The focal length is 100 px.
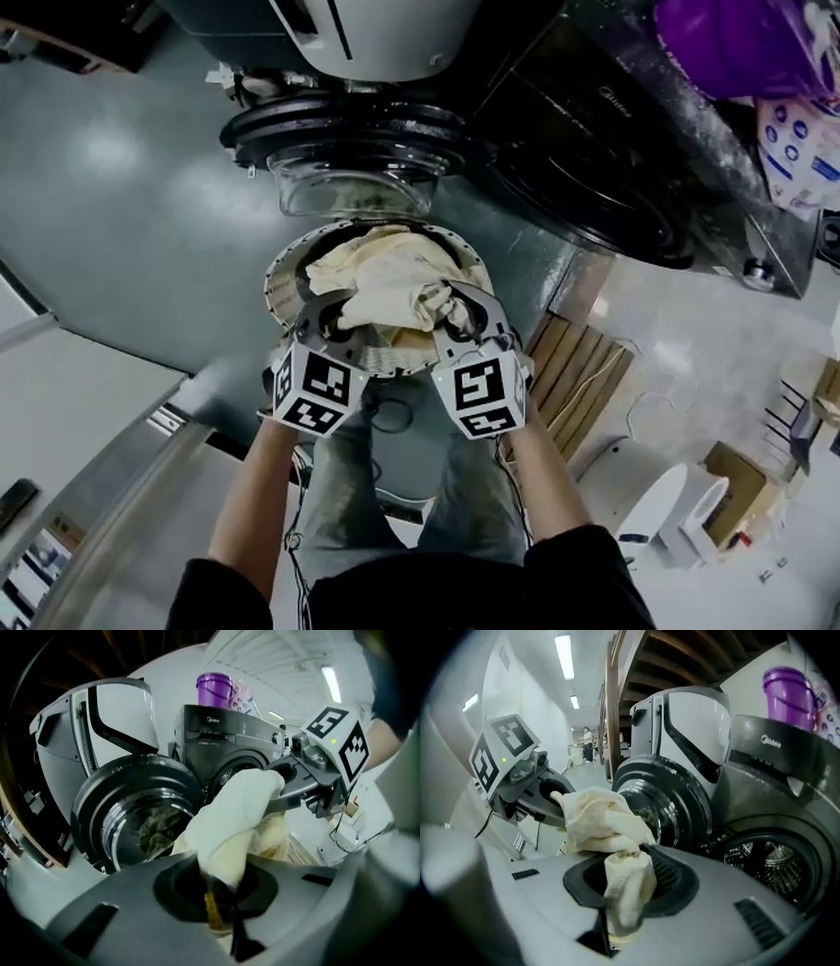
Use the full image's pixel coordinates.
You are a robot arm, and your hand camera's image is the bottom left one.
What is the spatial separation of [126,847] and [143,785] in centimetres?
16.0

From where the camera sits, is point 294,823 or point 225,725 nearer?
point 225,725

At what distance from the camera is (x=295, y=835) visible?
1.046 m

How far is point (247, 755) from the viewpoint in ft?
1.409

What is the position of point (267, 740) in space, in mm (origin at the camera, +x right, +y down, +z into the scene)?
(288, -297, 404)

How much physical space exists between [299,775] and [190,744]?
33.9 cm

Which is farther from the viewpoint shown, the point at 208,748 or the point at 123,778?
the point at 208,748

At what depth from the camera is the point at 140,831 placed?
211 millimetres

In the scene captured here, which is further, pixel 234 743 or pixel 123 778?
pixel 234 743

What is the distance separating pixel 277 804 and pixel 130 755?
0.298 m

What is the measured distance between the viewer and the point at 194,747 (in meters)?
0.338

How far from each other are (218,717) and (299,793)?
36.5 centimetres

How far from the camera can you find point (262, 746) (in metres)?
0.413

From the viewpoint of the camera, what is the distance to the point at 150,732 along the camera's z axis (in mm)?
386

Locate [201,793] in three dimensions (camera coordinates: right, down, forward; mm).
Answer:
(-31, -26, 385)

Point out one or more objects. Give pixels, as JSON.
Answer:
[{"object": "glass", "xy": [154, 826]}, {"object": "cloth", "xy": [230, 820]}]

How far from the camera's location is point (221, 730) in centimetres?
32.8

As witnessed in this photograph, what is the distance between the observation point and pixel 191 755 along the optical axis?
1.151 feet
